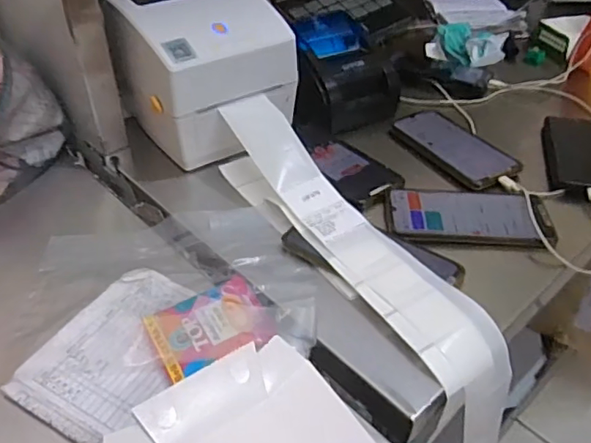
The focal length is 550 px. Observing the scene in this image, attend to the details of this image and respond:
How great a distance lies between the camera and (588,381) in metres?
1.372

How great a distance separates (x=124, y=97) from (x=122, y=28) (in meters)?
0.120

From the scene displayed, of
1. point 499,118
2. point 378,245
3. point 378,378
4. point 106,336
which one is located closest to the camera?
point 378,378

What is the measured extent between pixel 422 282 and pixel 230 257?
0.193 meters

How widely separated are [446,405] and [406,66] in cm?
62.2

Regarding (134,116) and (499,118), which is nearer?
(134,116)

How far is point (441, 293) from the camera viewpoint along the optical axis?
0.509 m

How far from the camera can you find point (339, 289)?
1.747ft

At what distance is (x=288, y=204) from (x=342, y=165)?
11.6 centimetres

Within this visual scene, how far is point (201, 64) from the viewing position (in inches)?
23.37

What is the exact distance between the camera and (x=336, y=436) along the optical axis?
418 millimetres

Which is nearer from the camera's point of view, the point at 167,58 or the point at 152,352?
the point at 152,352

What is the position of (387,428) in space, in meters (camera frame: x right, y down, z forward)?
(0.076, 0.170, 0.459)

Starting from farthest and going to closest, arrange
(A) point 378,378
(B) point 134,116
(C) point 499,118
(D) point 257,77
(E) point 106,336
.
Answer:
(C) point 499,118, (B) point 134,116, (D) point 257,77, (E) point 106,336, (A) point 378,378

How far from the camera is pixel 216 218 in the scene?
2.030ft

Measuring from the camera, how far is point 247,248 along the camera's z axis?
574 millimetres

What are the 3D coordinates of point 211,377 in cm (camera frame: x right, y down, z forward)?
(-6.7, 12.4, 43.9)

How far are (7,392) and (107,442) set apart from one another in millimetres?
117

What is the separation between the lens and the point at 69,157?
0.748m

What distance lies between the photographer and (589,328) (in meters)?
1.196

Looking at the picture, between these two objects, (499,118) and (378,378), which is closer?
(378,378)

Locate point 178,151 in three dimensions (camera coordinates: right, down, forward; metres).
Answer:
(-0.142, -0.085, 0.661)

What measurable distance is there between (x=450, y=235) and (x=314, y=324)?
189 mm
